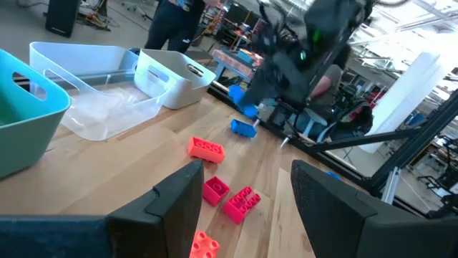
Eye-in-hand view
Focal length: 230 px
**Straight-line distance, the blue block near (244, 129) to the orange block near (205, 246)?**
around 379 mm

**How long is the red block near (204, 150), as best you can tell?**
around 67 mm

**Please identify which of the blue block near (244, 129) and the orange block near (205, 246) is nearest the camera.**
the orange block

